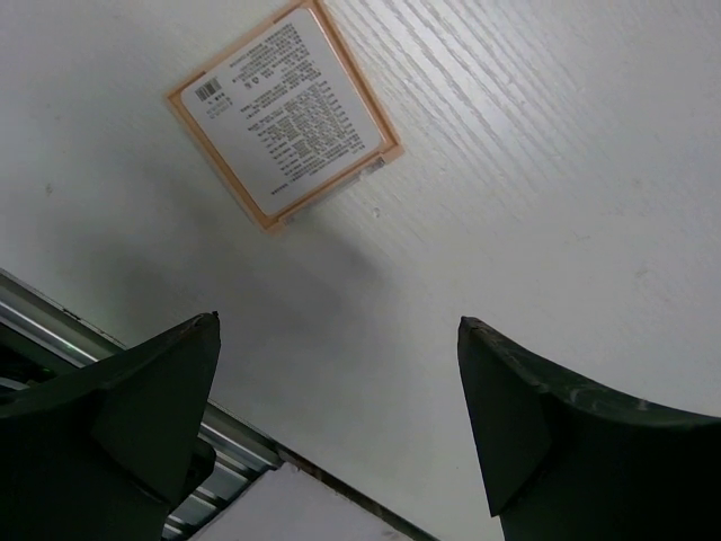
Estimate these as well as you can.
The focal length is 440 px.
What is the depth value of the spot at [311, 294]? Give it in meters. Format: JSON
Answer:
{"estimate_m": 0.215}
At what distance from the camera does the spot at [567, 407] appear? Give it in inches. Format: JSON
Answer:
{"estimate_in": 2.9}
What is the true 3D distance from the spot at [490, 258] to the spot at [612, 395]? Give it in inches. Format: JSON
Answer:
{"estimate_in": 5.4}
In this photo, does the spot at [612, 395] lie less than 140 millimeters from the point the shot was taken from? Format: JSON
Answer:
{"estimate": true}
